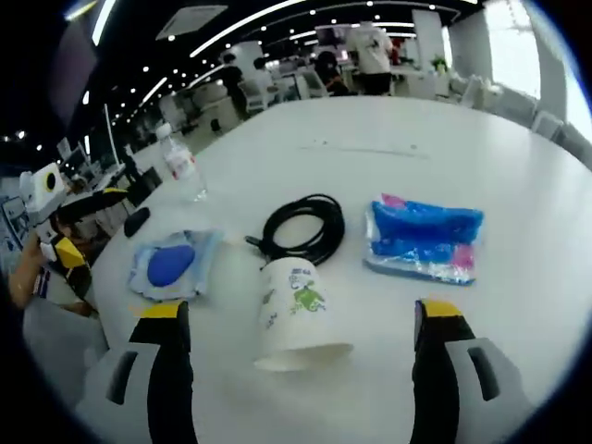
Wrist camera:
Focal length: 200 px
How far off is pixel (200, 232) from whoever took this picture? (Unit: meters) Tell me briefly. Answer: Around 0.269 m.
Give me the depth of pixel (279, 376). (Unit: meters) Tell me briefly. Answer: About 0.126 m.
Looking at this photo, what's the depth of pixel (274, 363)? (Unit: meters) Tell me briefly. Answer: About 0.105 m from the camera.
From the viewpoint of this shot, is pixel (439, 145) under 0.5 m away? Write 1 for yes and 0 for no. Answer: 1
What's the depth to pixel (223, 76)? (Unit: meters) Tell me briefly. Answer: Around 2.573 m.
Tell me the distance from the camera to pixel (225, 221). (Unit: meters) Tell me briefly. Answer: 0.298 m or so.
